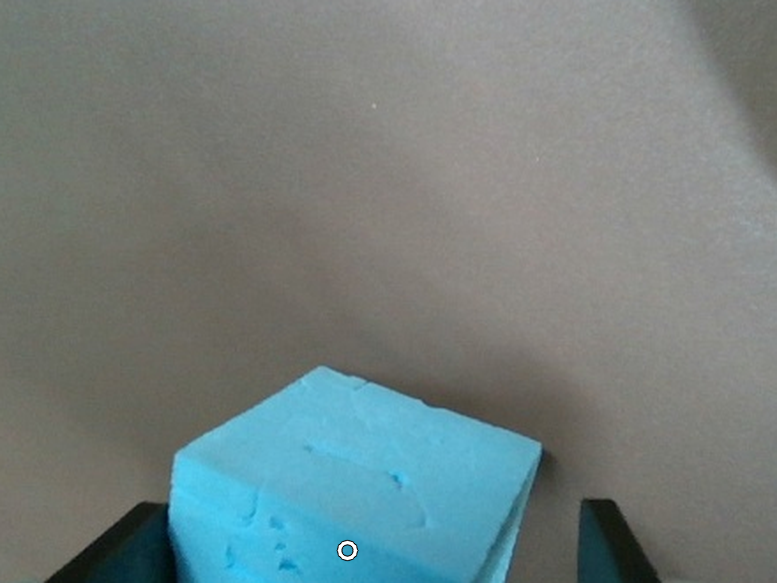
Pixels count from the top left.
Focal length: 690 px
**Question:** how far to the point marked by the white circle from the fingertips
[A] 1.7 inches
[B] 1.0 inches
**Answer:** A

